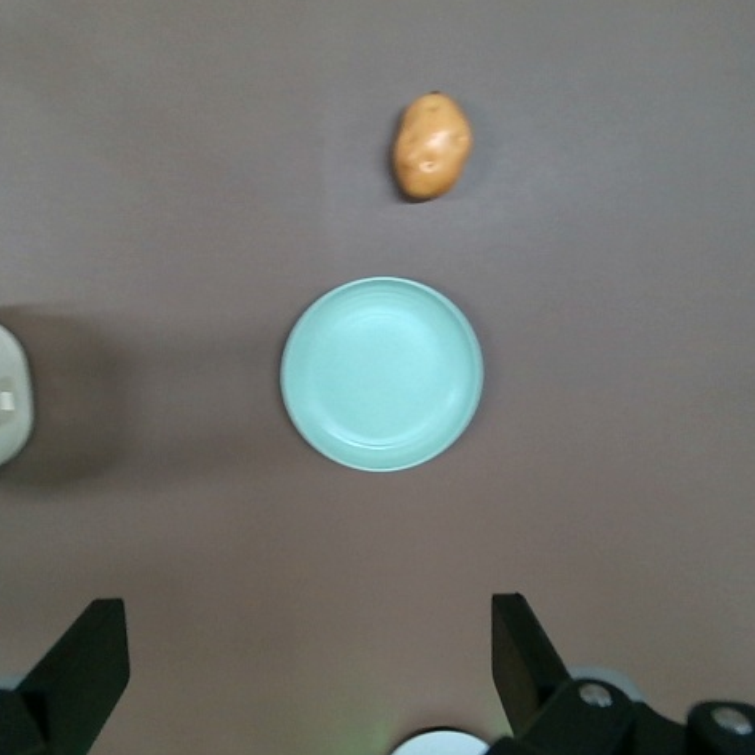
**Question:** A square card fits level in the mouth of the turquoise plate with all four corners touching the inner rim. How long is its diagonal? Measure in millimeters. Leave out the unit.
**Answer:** 185

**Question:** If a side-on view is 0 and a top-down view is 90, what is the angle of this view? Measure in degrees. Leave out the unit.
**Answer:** 78

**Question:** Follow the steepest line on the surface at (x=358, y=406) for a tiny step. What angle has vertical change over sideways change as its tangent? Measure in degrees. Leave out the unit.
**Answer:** 1

